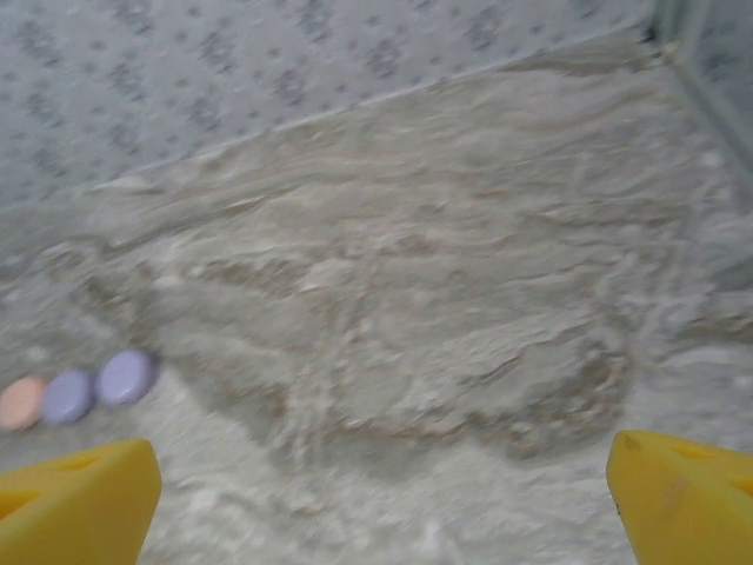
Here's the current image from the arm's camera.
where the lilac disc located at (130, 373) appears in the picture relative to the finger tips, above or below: above
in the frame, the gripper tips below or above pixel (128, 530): above
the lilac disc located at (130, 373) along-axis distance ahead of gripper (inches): 10
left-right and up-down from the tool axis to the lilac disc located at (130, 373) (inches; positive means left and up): 9, -7
